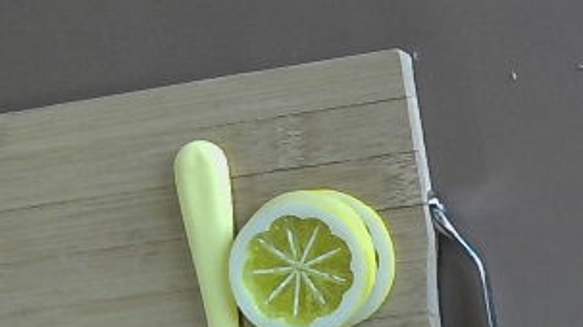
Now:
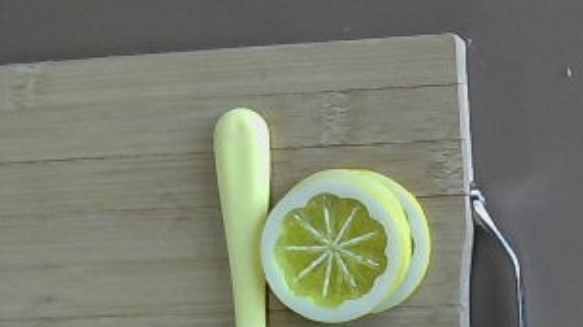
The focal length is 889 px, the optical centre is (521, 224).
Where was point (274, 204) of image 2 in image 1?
[238, 231]
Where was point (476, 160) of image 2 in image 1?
[431, 169]
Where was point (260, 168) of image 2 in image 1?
[222, 197]
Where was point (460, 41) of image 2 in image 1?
[405, 55]
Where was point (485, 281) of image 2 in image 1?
[453, 286]
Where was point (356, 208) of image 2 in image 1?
[318, 227]
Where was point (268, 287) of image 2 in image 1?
[240, 312]
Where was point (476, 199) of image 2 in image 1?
[435, 207]
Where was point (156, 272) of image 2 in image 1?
[131, 307]
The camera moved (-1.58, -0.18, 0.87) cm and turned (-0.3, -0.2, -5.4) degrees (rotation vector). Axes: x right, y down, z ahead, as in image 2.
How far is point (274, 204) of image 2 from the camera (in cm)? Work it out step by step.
In image 1: (238, 231)
Lens distortion: small
Corrected for the turn = (238, 231) rotated by (0.3, 0.2, 5.4) degrees = (242, 200)
Disparity in x = 242 - 274 = -32 px
Pixels from centre = 242 - 521 = -279 px
Depth = (focal length * move right - pixels from centre * move ahead) / disparity = (889 * (-1.58) - (-279) * 0.87) / (-32) = (-1404.62 - (-242.73)) / (-32) = -1161.89 / (-32) = 36.3 cm
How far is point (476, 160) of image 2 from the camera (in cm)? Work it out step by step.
In image 1: (431, 169)
Lens distortion: small
Corrected for the turn = (431, 169) rotated by (0.3, 0.2, 5.4) degrees = (440, 156)
Disparity in x = 440 - 476 = -36 px
Pixels from centre = 440 - 521 = -81 px
Depth = (focal length * move right - pixels from centre * move ahead) / disparity = (889 * (-1.58) - (-81) * 0.87) / (-36) = (-1404.62 - (-70.47)) / (-36) = -1334.15 / (-36) = 37.1 cm
